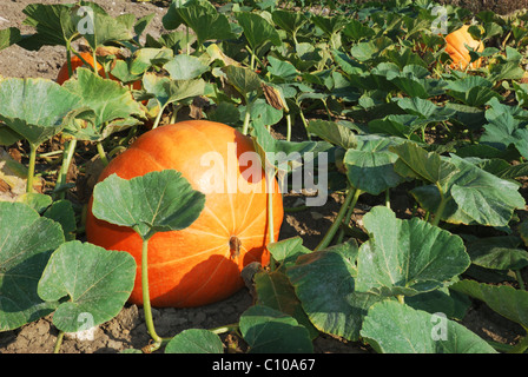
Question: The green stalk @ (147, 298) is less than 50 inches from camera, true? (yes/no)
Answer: No.

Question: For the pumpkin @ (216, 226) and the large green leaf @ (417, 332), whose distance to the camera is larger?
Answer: The pumpkin.

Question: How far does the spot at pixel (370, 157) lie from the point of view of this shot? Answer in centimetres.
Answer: 217.4 centimetres.

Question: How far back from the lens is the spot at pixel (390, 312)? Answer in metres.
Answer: 1.752 metres.

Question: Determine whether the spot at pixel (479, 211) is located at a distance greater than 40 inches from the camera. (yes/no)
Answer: Yes.

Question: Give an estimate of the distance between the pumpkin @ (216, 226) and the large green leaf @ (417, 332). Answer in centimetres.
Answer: 65.5 centimetres.

